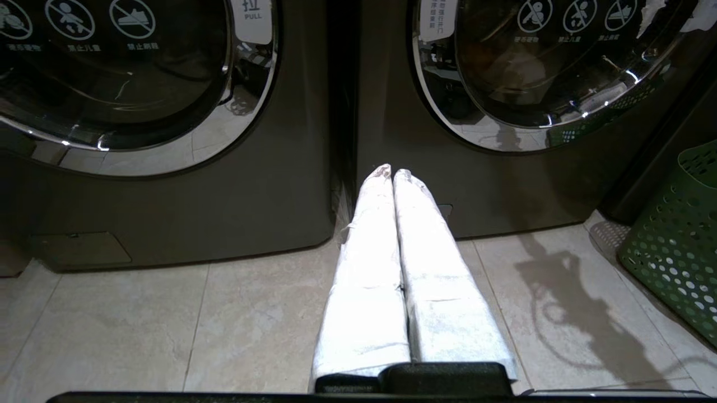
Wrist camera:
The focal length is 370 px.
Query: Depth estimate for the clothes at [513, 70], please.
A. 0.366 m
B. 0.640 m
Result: B.
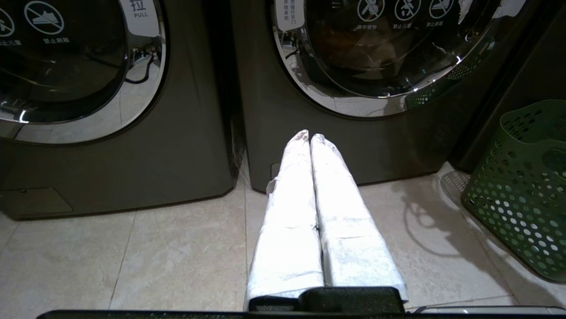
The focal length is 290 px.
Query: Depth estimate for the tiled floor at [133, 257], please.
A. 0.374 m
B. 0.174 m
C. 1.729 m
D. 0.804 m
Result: D.
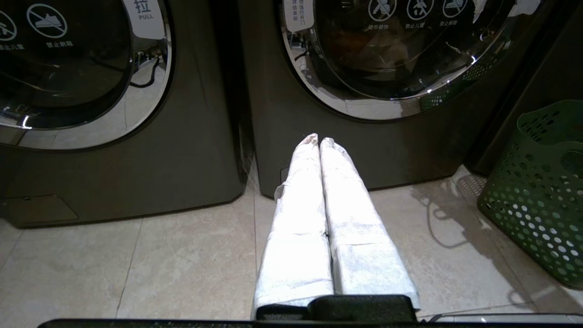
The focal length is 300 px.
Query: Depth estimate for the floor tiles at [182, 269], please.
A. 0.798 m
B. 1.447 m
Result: A.
